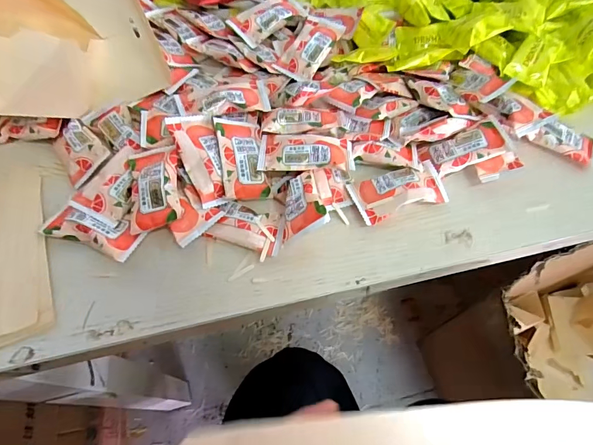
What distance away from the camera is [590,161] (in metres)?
0.337

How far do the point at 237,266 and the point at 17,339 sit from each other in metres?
0.149

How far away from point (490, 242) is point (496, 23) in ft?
0.674

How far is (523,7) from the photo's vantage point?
0.369 m

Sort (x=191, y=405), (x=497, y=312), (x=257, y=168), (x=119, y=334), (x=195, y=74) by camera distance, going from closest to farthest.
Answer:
(x=119, y=334) < (x=257, y=168) < (x=195, y=74) < (x=497, y=312) < (x=191, y=405)

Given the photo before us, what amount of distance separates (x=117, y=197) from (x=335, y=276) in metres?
0.173

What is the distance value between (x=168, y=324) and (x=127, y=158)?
135 millimetres

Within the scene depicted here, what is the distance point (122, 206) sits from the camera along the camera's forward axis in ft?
0.955

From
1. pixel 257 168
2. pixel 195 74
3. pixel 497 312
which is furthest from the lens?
pixel 497 312

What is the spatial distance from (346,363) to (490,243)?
2.318 ft

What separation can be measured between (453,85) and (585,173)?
0.445 feet

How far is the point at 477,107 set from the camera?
343 millimetres

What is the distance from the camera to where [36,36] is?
0.277 m

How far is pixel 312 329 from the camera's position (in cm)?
97.0

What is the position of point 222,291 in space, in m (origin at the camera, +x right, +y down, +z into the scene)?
(-0.053, 0.049, 0.281)

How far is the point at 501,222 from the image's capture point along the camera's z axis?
0.318m

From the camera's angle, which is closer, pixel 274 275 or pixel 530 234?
pixel 274 275

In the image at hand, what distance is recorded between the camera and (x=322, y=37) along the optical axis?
362 millimetres

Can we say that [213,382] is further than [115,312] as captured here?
Yes

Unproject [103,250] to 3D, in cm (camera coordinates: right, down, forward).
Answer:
(-13.5, 1.9, 27.3)

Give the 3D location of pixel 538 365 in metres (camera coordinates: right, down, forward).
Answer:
(0.488, 0.288, 0.789)

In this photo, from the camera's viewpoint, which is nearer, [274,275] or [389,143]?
[274,275]

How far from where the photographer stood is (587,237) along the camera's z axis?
0.326 m
